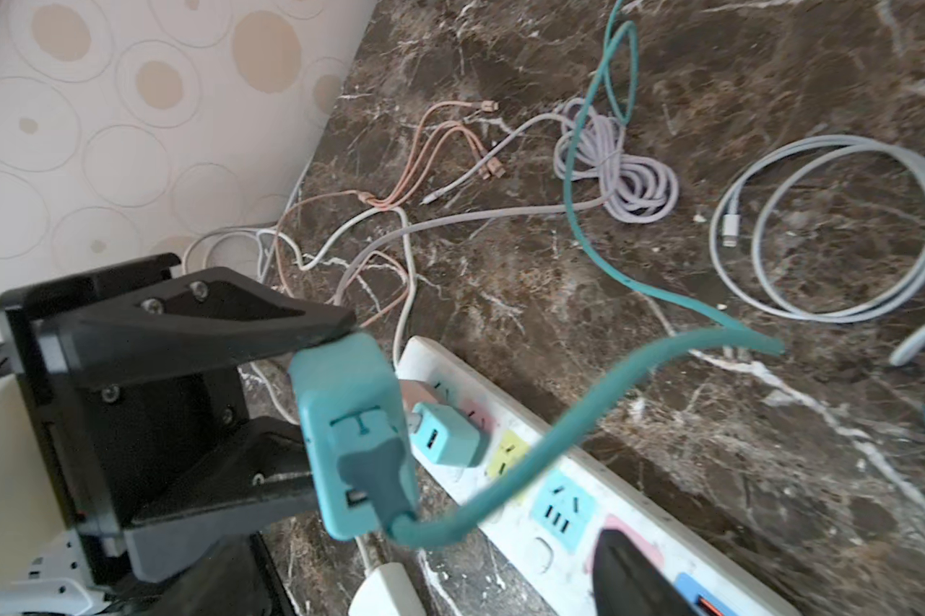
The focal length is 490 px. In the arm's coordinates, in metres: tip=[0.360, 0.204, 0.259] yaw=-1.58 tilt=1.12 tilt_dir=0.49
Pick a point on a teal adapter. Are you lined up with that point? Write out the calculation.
Teal adapter: at (346, 386)
Where the gripper would land if it went straight down: (741, 536)
Gap right in the image ≈ -0.020 m
Gap up in the image ≈ 0.034 m
Image right, in the arm's axes = (cos(yaw), sin(yaw)) = (cos(-1.58), sin(-1.58)) = (-0.009, -1.000)
Image up, in the arm's axes = (-sin(yaw), cos(yaw)) = (1.000, -0.009)
Move = gap right × image right + gap up × image up = -0.020 × (-0.009, -1.000) + 0.034 × (1.000, -0.009) = (0.034, 0.020) m
New position = tip + move = (0.360, 0.204) + (0.034, 0.020) = (0.394, 0.224) m
Length of the move = √(0.034² + 0.020²) = 0.039 m
Lined up (within 0.02 m)? 0.039 ≥ 0.02, so no
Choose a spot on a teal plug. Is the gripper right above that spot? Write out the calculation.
Teal plug: at (447, 440)
Where the gripper would land if it went straight down: (741, 536)
Gap right in the image ≈ -0.141 m
Gap up in the image ≈ 0.054 m
Image right, in the arm's axes = (cos(yaw), sin(yaw)) = (cos(-1.58), sin(-1.58)) = (-0.009, -1.000)
Image up, in the arm's axes = (-sin(yaw), cos(yaw)) = (1.000, -0.009)
Move = gap right × image right + gap up × image up = -0.141 × (-0.009, -1.000) + 0.054 × (1.000, -0.009) = (0.055, 0.141) m
New position = tip + move = (0.360, 0.204) + (0.055, 0.141) = (0.415, 0.345) m
Length of the move = √(0.055² + 0.141²) = 0.151 m
Lined up (within 0.02 m)? 0.151 ≥ 0.02, so no
